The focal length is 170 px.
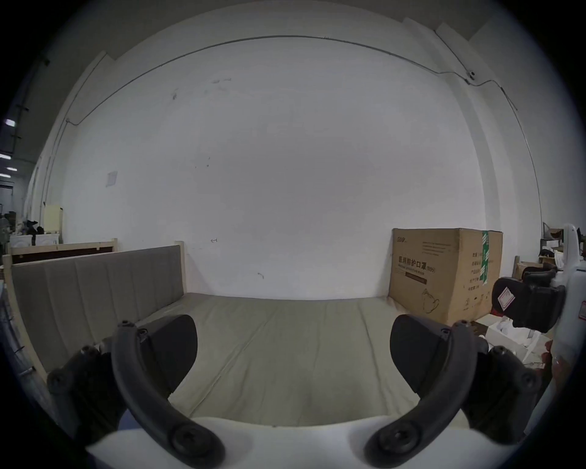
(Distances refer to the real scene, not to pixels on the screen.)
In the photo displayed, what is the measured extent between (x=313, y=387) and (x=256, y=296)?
81.2cm

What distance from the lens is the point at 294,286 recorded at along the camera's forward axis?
1.125 meters

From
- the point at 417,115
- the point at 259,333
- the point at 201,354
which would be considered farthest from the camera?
the point at 417,115

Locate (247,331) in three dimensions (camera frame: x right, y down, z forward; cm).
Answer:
(-20.7, 43.4, 69.3)

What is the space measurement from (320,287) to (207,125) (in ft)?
4.921

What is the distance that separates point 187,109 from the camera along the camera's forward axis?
1.088m

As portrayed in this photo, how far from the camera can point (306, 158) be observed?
1.103 meters

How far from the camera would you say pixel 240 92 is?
3.556ft

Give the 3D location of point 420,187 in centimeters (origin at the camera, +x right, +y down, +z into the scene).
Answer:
(99.4, -37.5, 109.5)

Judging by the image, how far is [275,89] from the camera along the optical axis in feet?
3.549

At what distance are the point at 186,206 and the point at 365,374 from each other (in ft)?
4.591

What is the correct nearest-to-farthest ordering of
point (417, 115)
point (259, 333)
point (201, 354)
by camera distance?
point (201, 354) → point (259, 333) → point (417, 115)

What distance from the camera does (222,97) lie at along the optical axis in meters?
1.086

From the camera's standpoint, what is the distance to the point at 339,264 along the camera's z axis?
1.124 m

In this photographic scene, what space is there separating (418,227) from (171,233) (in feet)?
6.167

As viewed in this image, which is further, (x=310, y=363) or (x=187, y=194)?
(x=187, y=194)

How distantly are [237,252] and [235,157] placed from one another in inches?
26.17

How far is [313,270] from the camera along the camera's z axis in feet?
3.686

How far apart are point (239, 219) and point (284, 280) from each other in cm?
50.9

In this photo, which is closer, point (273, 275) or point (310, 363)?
point (310, 363)

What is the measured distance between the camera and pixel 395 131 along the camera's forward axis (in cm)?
108.1

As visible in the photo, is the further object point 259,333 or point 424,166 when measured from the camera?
point 424,166

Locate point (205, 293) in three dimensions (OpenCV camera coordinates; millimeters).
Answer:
(-642, 425, 1127)
